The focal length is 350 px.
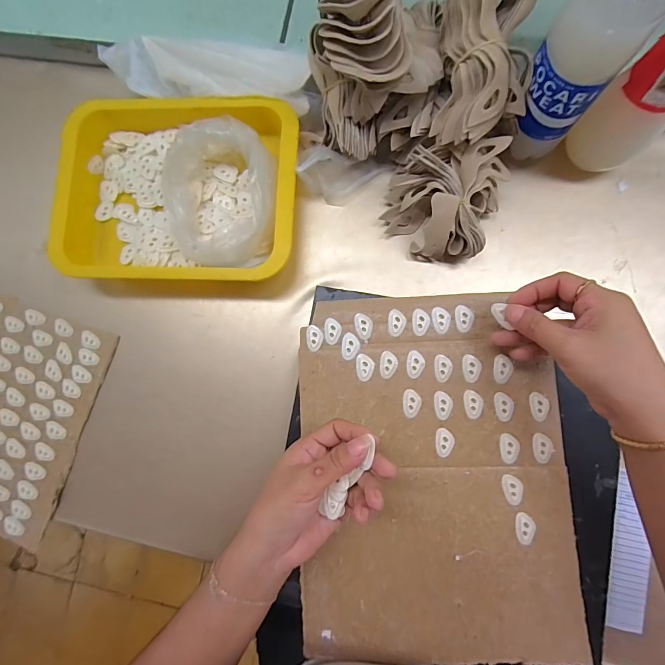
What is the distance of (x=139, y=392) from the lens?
1.250 feet

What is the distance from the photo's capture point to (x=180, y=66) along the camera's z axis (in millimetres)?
362

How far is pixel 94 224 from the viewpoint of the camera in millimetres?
397

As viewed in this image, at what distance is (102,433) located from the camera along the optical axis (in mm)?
378

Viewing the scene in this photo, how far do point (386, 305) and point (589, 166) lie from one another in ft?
0.86

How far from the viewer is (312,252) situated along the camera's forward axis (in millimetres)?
384

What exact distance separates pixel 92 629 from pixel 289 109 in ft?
4.84

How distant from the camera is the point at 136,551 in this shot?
3.551ft

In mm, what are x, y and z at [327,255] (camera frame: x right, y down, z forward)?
(-5, -85, 382)

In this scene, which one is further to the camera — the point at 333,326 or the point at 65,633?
the point at 65,633

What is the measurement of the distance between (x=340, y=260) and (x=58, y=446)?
369 mm

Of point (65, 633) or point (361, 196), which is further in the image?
point (65, 633)

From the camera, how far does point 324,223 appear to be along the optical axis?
0.39m

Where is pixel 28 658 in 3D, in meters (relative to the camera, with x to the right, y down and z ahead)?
(-0.898, 0.966, 1.027)

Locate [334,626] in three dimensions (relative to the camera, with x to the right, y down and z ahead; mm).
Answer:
(2, 268, 316)

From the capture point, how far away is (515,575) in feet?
1.00

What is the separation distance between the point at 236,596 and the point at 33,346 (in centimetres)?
34.9

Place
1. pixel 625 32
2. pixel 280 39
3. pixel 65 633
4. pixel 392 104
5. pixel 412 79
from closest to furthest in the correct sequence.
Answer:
pixel 625 32 < pixel 412 79 < pixel 392 104 < pixel 280 39 < pixel 65 633

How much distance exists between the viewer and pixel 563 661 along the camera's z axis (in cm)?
29.4

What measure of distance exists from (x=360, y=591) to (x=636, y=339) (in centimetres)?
30.4

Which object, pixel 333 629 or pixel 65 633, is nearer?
pixel 333 629

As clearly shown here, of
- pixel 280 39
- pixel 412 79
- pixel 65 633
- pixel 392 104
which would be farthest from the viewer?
pixel 65 633

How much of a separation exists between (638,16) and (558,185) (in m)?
0.16
